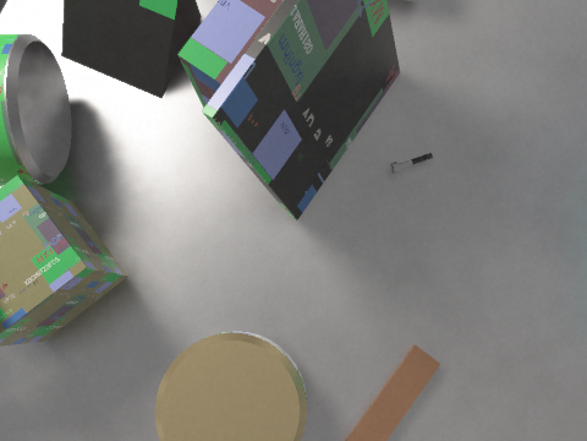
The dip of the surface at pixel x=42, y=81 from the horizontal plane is 90°.
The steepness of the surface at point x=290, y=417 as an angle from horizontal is 0°.
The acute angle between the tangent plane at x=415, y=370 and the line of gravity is 90°.
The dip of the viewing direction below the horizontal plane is 82°.
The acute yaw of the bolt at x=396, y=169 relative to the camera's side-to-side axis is 19°.
